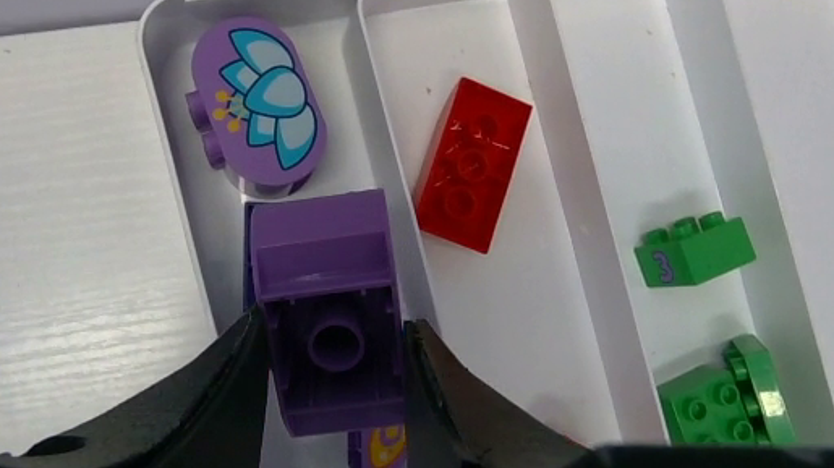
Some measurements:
1. width of the green brick at column 693, row 251 more than 4.3 centimetres? Return JSON.
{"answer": false}
2. To end up at the green brick at column 693, row 251, should the purple lego at column 323, row 251 be nudged left or right? Return JSON.
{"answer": "right"}
3. So to get the green brick at column 693, row 251 to the purple lego at column 323, row 251, are we moving it closer to the camera or farther from the camera? Return JSON.
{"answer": "closer"}
